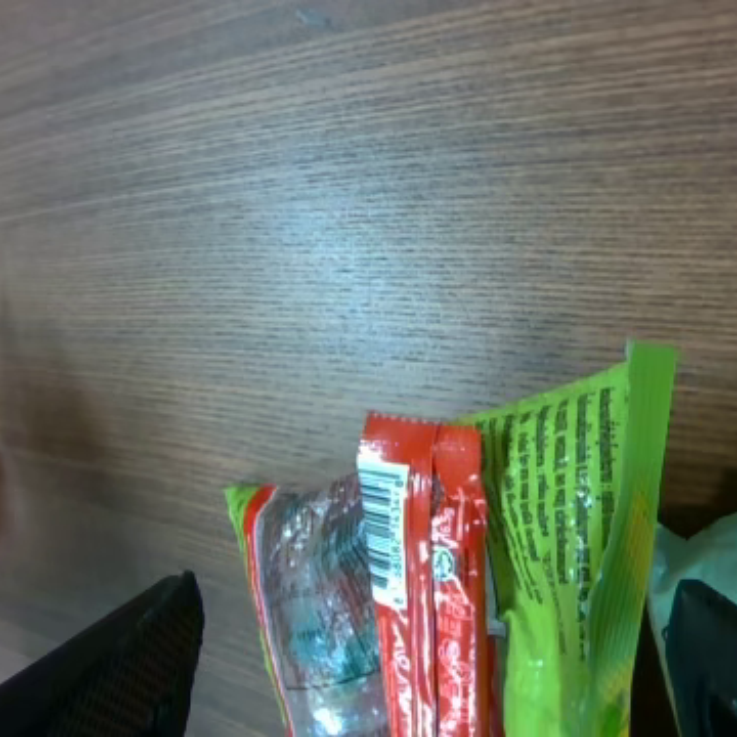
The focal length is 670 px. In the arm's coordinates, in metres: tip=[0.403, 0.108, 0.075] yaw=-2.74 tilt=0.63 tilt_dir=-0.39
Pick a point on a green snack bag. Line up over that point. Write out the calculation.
Green snack bag: at (574, 441)
Spot straight below the gripper: (525, 545)
Error right in the image ≈ 0.009 m
Error up in the image ≈ 0.020 m
Image right, in the arm's axes = (cos(yaw), sin(yaw)) = (cos(-2.74), sin(-2.74)) = (-0.920, -0.391)
Image up, in the arm's axes = (-sin(yaw), cos(yaw)) = (0.391, -0.920)
Move = error right × image right + error up × image up = 0.009 × (-0.920, -0.391) + 0.020 × (0.391, -0.920) = (0.000, -0.022) m
New position = tip + move = (0.403, 0.108) + (0.000, -0.022) = (0.403, 0.086) m
Distance to move = √(0.000² + (-0.022)²) = 0.022 m
Lined up before the move (within 0.02 m)? 0.022 ≥ 0.02, so no
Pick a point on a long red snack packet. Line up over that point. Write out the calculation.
Long red snack packet: at (420, 457)
Spot straight below the gripper: (525, 545)
Error right in the image ≈ -0.026 m
Error up in the image ≈ 0.014 m
Image right, in the arm's axes = (cos(yaw), sin(yaw)) = (cos(-2.74), sin(-2.74)) = (-0.920, -0.391)
Image up, in the arm's axes = (-sin(yaw), cos(yaw)) = (0.391, -0.920)
Move = error right × image right + error up × image up = -0.026 × (-0.920, -0.391) + 0.014 × (0.391, -0.920) = (0.029, -0.003) m
New position = tip + move = (0.403, 0.108) + (0.029, -0.003) = (0.432, 0.105) m
Distance to move = √(0.029² + (-0.003)²) = 0.029 m
Lined up before the move (within 0.02 m)? 0.029 ≥ 0.02, so no
